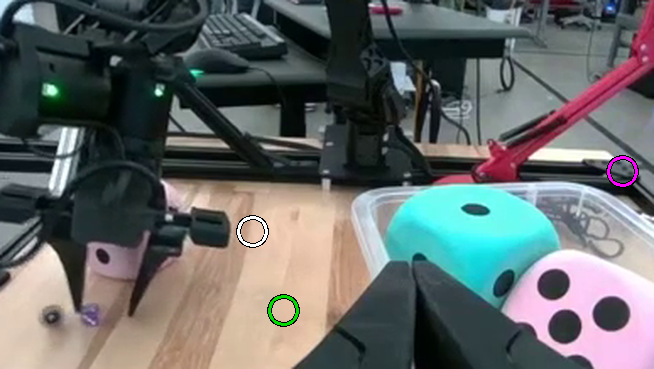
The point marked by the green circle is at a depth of fifty centimetres.
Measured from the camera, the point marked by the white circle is sixty-three centimetres away.
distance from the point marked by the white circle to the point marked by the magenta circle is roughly fifty-three centimetres
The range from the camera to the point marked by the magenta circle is seventy-six centimetres.
